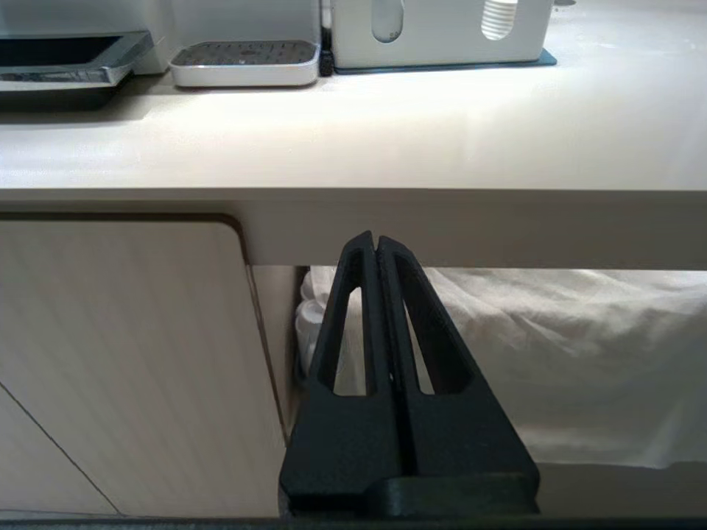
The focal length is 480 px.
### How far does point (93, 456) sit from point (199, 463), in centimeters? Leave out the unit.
19.7

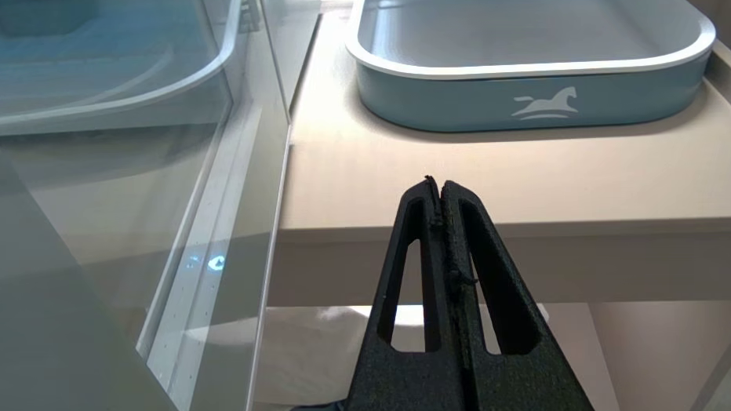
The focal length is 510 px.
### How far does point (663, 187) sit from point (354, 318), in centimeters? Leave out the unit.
37.8

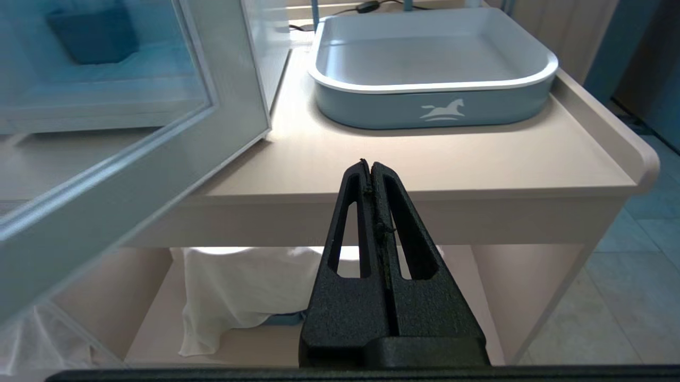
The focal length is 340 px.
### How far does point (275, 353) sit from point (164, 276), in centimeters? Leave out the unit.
38.0

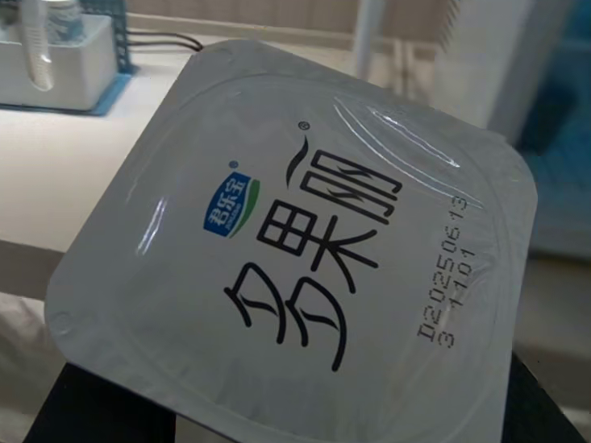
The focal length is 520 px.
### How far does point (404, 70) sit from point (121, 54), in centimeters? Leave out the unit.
48.6

